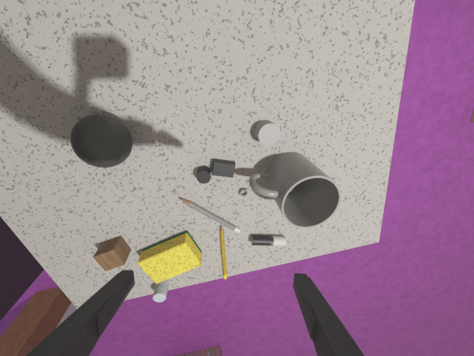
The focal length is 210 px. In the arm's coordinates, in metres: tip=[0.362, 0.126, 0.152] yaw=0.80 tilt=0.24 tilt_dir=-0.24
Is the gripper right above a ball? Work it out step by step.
Ball: pixel (101, 140)
Where the gripper would land: (210, 140)
Offset right in the image: about -0.123 m
Offset up in the image: about 0.018 m
Image right, in the arm's axes = (cos(yaw), sin(yaw)) = (cos(0.80), sin(0.80)) = (0.697, 0.717)
Image up, in the arm's axes = (-sin(yaw), cos(yaw)) = (-0.717, 0.697)
Move = offset right * image right + offset up * image up = -0.123 * (0.697, 0.717) + 0.018 * (-0.717, 0.697) = (-0.099, -0.076) m
Goal = tip + move = (0.362, 0.126) + (-0.099, -0.076) = (0.263, 0.050) m
Distance to move = sqrt((-0.099)^2 + (-0.076)^2) = 0.125 m
Lined up (within 0.02 m)? 0.125 >= 0.02, so no
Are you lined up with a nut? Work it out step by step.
Nut: pixel (243, 194)
Where the gripper would land: (210, 140)
Offset right in the image: about 0.052 m
Offset up in the image: about -0.093 m
Image right, in the arm's axes = (cos(yaw), sin(yaw)) = (cos(0.80), sin(0.80)) = (0.697, 0.717)
Image up, in the arm's axes = (-sin(yaw), cos(yaw)) = (-0.717, 0.697)
Move = offset right * image right + offset up * image up = 0.052 * (0.697, 0.717) + (-0.093) * (-0.717, 0.697) = (0.103, -0.028) m
Goal = tip + move = (0.362, 0.126) + (0.103, -0.028) = (0.465, 0.098) m
Distance to move = sqrt(0.103^2 + (-0.028)^2) = 0.107 m
Lined up (within 0.02 m)? 0.107 >= 0.02, so no
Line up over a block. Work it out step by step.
Block: pixel (223, 168)
Where the gripper would land: (210, 140)
Offset right in the image: about 0.018 m
Offset up in the image: about -0.040 m
Image right, in the arm's axes = (cos(yaw), sin(yaw)) = (cos(0.80), sin(0.80)) = (0.697, 0.717)
Image up, in the arm's axes = (-sin(yaw), cos(yaw)) = (-0.717, 0.697)
Move = offset right * image right + offset up * image up = 0.018 * (0.697, 0.717) + (-0.040) * (-0.717, 0.697) = (0.041, -0.015) m
Goal = tip + move = (0.362, 0.126) + (0.041, -0.015) = (0.403, 0.111) m
Distance to move = sqrt(0.041^2 + (-0.015)^2) = 0.044 m
Lined up before the move (within 0.02 m)? 0.044 >= 0.02, so no
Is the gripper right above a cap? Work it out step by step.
Cap: pixel (203, 174)
Where the gripper would land: (210, 140)
Offset right in the image: about -0.013 m
Offset up in the image: about -0.046 m
Image right, in the arm's axes = (cos(yaw), sin(yaw)) = (cos(0.80), sin(0.80)) = (0.697, 0.717)
Image up, in the arm's axes = (-sin(yaw), cos(yaw)) = (-0.717, 0.697)
Move = offset right * image right + offset up * image up = -0.013 * (0.697, 0.717) + (-0.046) * (-0.717, 0.697) = (0.024, -0.041) m
Goal = tip + move = (0.362, 0.126) + (0.024, -0.041) = (0.386, 0.085) m
Distance to move = sqrt(0.024^2 + (-0.041)^2) = 0.048 m
Lined up (within 0.02 m)? 0.048 >= 0.02, so no
